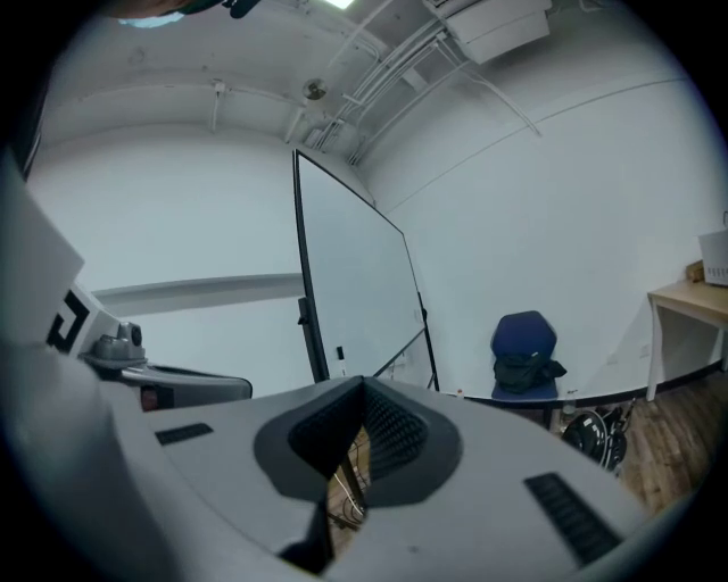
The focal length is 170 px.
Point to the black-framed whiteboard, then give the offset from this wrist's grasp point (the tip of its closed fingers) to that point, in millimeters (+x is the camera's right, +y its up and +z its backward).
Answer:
[360, 283], offset (-17, 82, -574)

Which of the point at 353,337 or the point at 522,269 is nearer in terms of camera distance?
the point at 353,337

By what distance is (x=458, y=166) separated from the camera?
1.21m

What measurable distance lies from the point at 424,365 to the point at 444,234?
1349 millimetres

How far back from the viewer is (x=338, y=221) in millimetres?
658

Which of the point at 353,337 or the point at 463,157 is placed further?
the point at 463,157

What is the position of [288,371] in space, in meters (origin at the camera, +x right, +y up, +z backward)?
(-0.556, -0.577, -1.101)

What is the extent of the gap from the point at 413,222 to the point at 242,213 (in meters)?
1.51

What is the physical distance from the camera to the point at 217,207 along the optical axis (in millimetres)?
917

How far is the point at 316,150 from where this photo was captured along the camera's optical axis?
1.69m

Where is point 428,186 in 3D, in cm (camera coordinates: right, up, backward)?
(60.3, 100.6, -145.8)

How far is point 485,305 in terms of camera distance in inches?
47.53

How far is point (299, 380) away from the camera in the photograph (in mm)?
1140

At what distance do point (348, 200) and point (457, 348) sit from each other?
146.1 centimetres

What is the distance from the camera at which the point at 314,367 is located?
41.1cm

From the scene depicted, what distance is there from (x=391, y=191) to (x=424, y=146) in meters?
0.61

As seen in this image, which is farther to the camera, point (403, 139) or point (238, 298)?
point (403, 139)

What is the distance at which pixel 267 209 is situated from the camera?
1173mm

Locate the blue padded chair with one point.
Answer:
(524,341)
